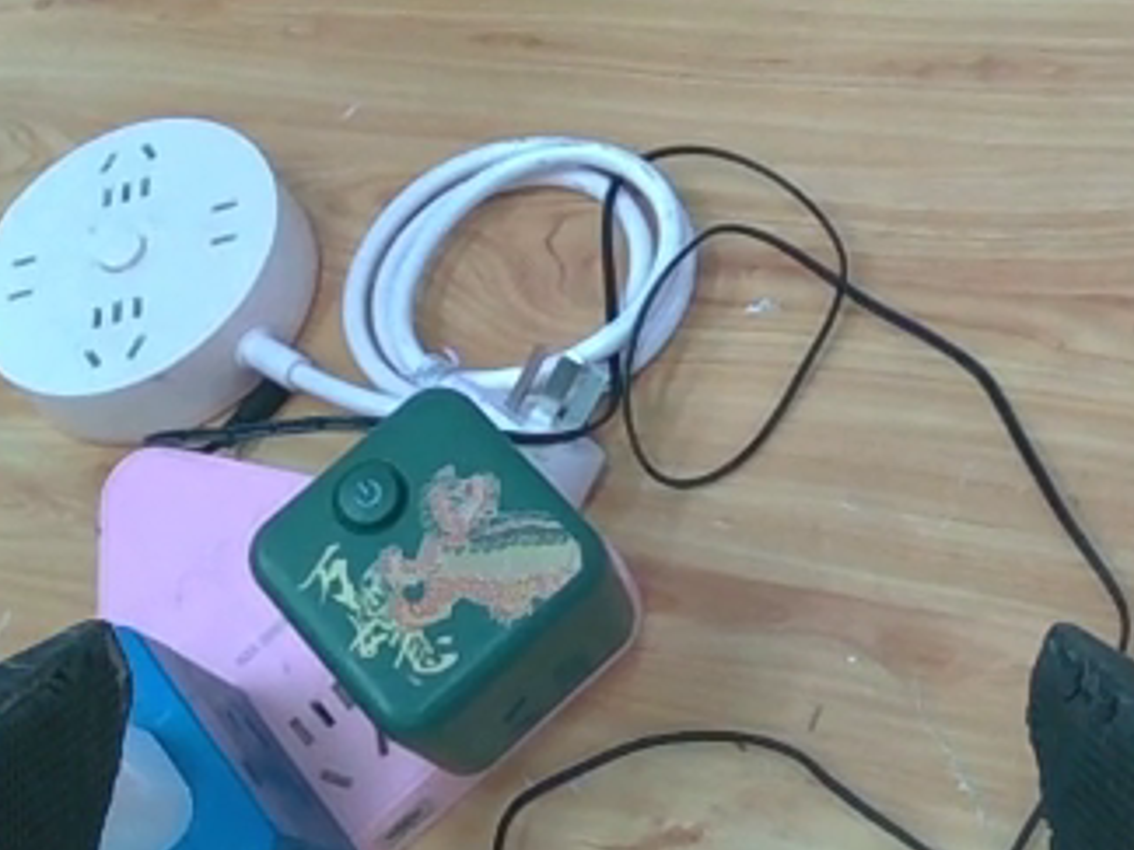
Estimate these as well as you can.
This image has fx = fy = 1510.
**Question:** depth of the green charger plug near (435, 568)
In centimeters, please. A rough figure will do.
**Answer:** roughly 29 centimeters

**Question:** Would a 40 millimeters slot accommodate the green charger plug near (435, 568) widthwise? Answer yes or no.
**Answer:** no

